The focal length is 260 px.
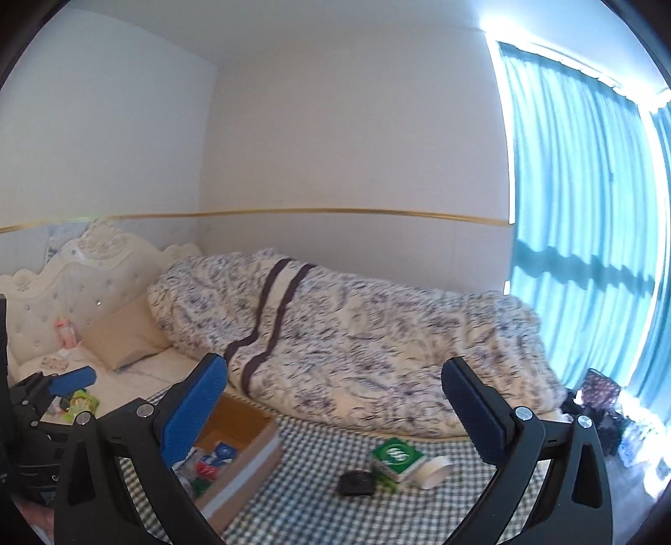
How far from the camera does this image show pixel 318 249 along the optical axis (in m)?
1.439

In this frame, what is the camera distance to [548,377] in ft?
1.743

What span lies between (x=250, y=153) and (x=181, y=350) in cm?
129.1

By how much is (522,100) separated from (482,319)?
1.339 metres

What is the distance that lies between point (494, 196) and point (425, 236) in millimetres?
443

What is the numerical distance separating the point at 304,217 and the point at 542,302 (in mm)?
1499

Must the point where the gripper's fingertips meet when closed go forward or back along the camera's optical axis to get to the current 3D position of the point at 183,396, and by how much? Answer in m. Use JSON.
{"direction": "back", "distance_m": 0.055}

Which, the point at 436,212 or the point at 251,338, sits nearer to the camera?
the point at 251,338

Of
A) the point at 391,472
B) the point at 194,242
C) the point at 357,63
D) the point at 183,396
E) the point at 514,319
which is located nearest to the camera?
the point at 183,396

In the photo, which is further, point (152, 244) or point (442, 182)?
point (152, 244)

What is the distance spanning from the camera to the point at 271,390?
0.656 metres

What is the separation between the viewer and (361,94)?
1.209m

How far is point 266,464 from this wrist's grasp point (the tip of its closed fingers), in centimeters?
43.3

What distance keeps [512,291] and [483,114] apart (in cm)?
99.4

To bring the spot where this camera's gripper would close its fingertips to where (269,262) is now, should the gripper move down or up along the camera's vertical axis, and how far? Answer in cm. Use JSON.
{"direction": "up", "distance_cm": 11.8}

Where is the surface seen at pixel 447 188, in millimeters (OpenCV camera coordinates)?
(574, -478, 1175)

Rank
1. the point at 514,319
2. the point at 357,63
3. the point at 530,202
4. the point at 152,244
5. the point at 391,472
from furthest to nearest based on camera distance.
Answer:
the point at 152,244, the point at 357,63, the point at 530,202, the point at 514,319, the point at 391,472

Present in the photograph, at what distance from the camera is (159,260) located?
132.3 centimetres

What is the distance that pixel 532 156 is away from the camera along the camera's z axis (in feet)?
3.278

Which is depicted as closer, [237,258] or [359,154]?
[237,258]

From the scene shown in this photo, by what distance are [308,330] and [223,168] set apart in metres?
1.377

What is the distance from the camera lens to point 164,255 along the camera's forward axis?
1.379 metres

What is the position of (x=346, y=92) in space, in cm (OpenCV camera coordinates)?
(6.7, -111.8, 123.2)

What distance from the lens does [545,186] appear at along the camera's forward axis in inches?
40.16

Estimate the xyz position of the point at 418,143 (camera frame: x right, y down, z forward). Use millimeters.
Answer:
(436, -726, 1174)

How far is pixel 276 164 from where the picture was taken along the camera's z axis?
1456 mm

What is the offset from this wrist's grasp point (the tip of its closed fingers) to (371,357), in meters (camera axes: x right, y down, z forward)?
(0.110, 0.194, 0.632)
